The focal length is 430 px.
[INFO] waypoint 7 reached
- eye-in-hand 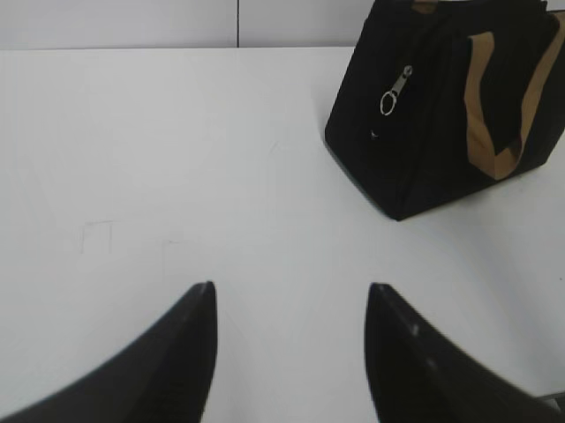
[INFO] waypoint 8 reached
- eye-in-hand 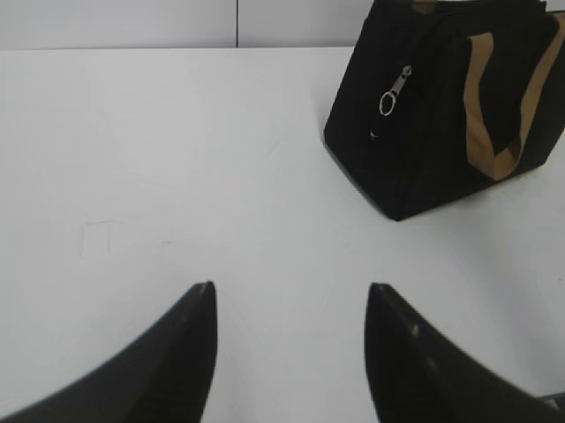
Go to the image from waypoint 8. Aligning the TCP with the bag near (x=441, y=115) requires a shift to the right.
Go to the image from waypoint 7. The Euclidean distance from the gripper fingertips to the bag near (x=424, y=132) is 29 centimetres.
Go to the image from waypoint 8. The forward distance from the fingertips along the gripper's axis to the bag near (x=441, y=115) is 26 centimetres.
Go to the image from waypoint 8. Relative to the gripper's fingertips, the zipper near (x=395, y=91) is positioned 9 centimetres to the right, 3 centimetres up and 29 centimetres forward.
